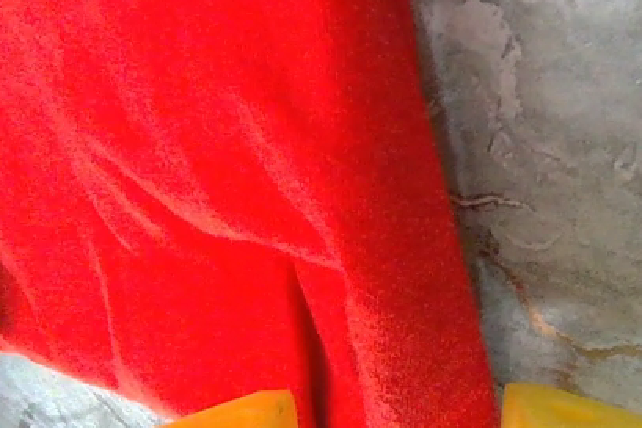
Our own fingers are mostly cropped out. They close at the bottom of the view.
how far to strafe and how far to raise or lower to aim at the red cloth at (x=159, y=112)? 47 millimetres to the left, 33 millimetres up
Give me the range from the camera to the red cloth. 122 millimetres
